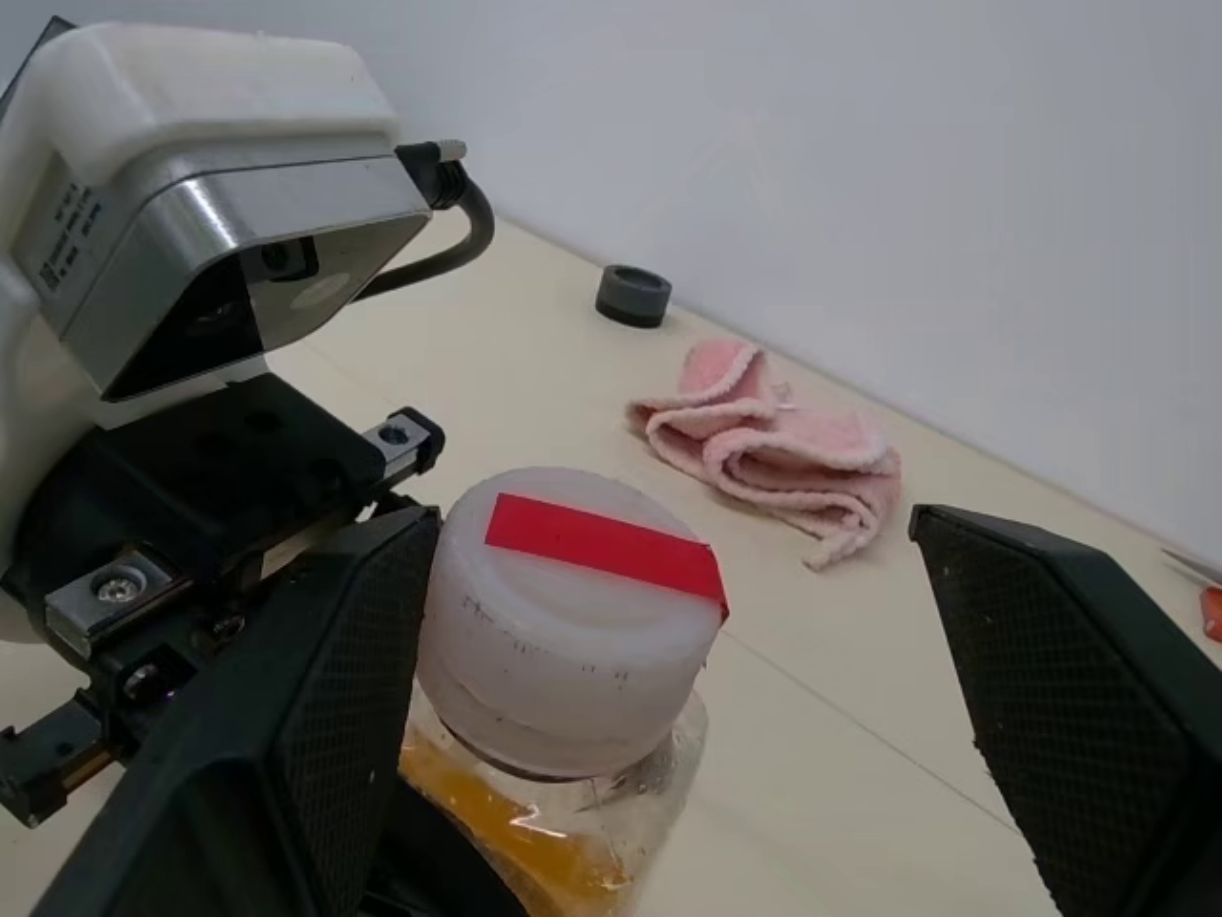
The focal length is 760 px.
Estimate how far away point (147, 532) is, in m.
0.114
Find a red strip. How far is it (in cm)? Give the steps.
Position in the image: (531, 526)
Edges: (493, 510), (722, 585)
Size in the image = sqrt((722 - 493)^2 + (585 - 510)^2) = 241 px
Real size ≈ 3.4 cm
Depth = focal length * real size / size in the image = 760 * 3.4 / 241 = 10.7 cm
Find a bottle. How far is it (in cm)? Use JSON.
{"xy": [558, 725], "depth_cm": 9.3}
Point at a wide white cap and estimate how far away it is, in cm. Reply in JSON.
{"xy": [558, 667], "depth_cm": 9.0}
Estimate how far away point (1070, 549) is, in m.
0.077
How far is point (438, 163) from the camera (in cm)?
13.0
